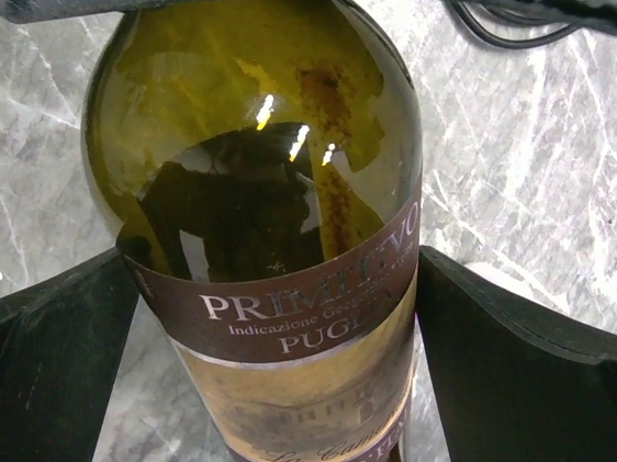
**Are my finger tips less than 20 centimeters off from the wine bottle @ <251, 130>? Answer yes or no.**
Yes

